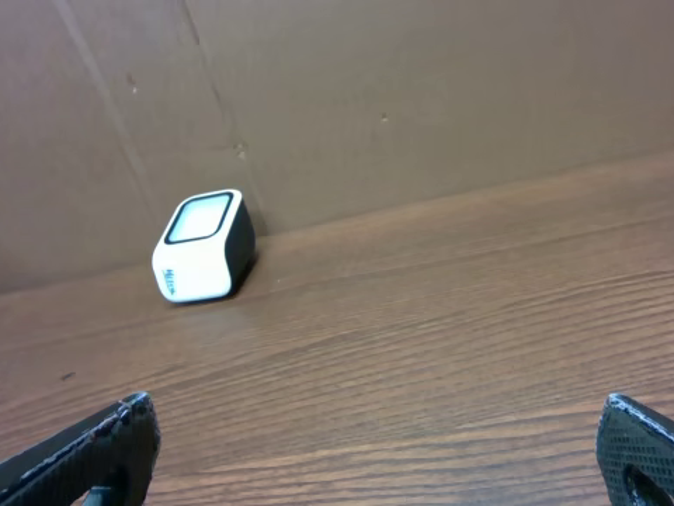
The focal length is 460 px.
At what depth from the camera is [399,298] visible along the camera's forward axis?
1.410 feet

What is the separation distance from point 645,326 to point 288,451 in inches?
10.59

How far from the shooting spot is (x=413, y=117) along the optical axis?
0.568 meters

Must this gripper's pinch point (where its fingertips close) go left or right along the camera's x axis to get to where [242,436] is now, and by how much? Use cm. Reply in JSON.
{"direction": "left", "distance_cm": 7.6}

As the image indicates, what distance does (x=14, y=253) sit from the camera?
0.712m

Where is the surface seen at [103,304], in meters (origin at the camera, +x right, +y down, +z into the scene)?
(-0.296, 0.065, 0.604)

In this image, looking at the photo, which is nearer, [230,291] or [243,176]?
[230,291]

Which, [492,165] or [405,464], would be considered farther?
[492,165]

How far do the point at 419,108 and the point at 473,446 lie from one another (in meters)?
0.416

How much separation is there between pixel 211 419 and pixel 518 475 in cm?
22.9

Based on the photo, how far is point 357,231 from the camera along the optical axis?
0.588 metres

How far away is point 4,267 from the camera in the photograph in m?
0.725

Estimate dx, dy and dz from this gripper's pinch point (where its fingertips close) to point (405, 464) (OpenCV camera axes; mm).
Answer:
(34, 95, 181)

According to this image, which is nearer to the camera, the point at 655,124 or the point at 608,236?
the point at 608,236

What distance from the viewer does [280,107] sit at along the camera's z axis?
1.895ft

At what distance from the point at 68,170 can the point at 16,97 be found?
0.102 metres

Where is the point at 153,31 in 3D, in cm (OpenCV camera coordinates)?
(-21.4, -26.1, 55.1)

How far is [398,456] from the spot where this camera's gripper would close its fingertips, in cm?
21.1

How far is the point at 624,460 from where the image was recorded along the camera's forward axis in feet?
0.266

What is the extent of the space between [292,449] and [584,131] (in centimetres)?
51.3

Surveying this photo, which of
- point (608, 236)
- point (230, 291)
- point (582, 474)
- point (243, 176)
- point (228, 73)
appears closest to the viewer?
point (582, 474)

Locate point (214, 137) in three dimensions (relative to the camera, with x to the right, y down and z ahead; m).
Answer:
(-0.157, -0.150, 0.603)

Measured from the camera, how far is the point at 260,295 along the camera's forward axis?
1.672 ft

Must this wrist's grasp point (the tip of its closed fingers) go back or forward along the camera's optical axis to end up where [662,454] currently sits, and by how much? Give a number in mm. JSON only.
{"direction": "back", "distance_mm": 24}

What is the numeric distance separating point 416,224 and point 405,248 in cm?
5.9

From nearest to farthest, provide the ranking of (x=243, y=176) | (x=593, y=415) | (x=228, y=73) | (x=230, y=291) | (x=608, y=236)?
(x=593, y=415)
(x=608, y=236)
(x=230, y=291)
(x=228, y=73)
(x=243, y=176)

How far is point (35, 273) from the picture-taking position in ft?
2.379
